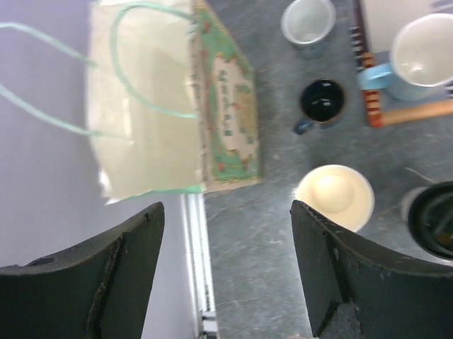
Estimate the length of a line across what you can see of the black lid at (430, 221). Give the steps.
True span ≈ 7.5 cm
Edges: (430, 187), (430, 253)
Apparent span = 253 - 187 = 66 px
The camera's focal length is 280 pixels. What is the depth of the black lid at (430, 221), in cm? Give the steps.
Depth = focal length × true span / apparent span = 280 × 7.5 / 66 = 31.8 cm
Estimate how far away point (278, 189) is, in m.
0.488
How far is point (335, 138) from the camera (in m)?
0.456
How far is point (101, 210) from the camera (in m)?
0.398
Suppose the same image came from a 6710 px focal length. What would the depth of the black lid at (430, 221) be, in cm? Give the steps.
Depth = focal length × true span / apparent span = 6710 × 7.5 / 66 = 762.5 cm
